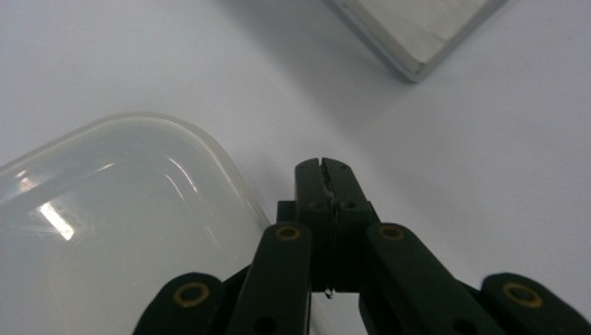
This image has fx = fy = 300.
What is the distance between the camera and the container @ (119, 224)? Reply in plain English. In this image, the depth of the container @ (119, 224) is roughly 5.6 in.
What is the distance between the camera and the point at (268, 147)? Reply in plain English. In this image, the depth of the point at (268, 147) is roughly 5.8 in.
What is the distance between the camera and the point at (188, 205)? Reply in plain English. In this image, the depth of the point at (188, 205) is roughly 5.7 in.
